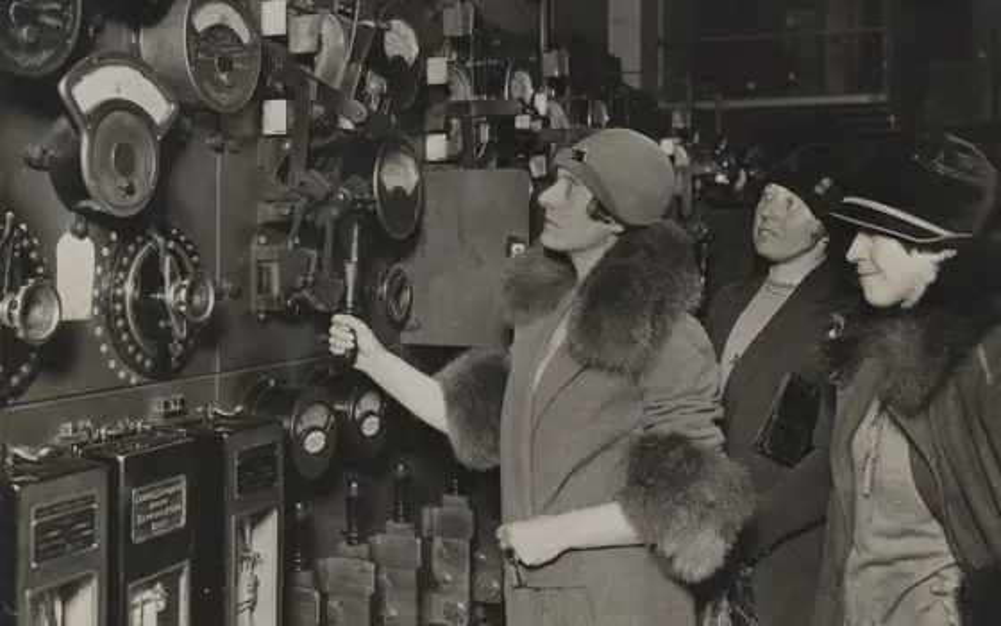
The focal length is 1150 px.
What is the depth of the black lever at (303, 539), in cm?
238.1
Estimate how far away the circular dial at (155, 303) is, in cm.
194.7
